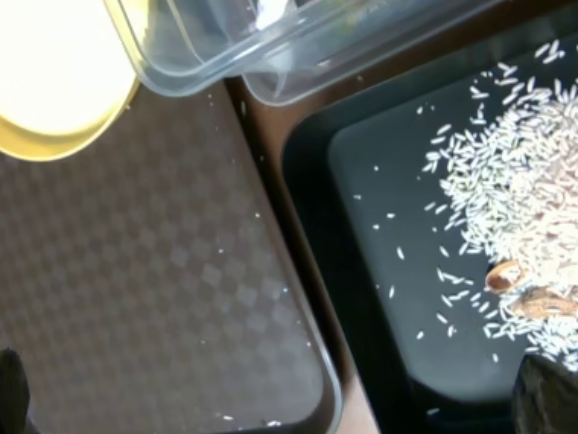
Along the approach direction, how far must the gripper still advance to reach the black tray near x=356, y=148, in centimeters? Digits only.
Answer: 17
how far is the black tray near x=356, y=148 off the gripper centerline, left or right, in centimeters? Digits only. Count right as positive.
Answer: +5
